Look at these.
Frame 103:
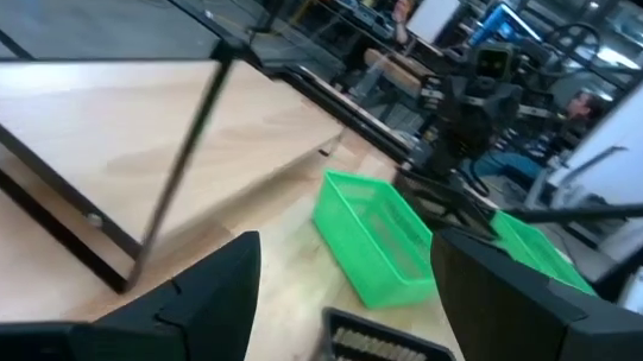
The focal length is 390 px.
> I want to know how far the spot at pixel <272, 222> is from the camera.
About 0.394 m
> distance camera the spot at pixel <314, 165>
About 0.557 m
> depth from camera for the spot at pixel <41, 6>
About 2.356 m
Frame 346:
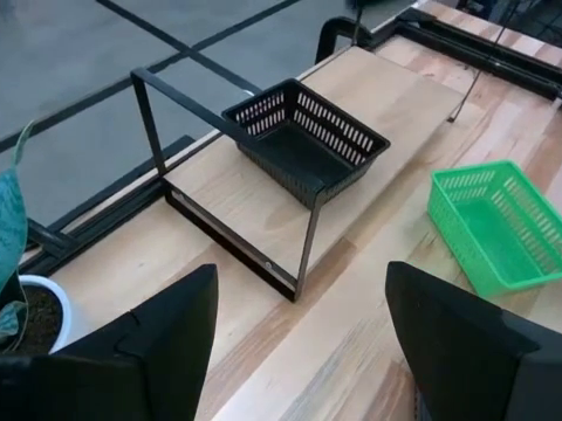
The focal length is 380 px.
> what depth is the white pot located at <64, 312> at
About 0.296 m
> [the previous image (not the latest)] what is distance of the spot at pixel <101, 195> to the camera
About 0.244 m
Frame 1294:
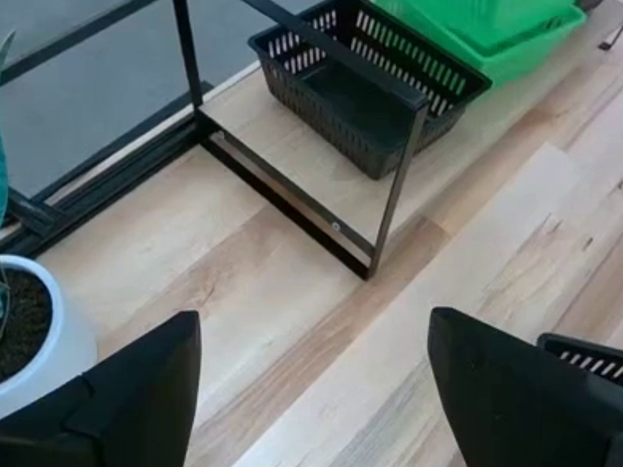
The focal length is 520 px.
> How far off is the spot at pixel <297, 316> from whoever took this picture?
About 0.387 m
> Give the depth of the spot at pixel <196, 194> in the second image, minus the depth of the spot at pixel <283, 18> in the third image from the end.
-2.962 m
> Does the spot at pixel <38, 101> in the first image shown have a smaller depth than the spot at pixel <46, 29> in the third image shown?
Yes
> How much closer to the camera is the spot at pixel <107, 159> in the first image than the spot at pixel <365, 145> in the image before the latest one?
0.156 m
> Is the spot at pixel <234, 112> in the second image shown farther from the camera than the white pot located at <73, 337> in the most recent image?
Yes
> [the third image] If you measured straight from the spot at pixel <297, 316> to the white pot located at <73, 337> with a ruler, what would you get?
About 0.158 m
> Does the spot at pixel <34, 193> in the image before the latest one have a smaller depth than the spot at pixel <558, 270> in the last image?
No
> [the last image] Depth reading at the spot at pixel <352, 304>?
About 0.396 m
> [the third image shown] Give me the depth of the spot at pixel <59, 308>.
About 0.297 m
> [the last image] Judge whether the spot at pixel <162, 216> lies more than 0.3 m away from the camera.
Yes
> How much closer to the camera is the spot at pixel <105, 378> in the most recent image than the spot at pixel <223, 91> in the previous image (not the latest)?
1.971 m
